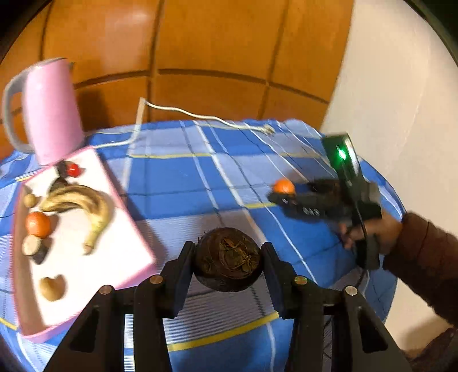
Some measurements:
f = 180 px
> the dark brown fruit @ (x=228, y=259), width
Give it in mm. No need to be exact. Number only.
41
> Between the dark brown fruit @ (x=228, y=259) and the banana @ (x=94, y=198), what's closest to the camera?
dark brown fruit
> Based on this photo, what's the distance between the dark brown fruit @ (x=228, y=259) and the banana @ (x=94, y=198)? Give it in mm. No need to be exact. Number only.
189
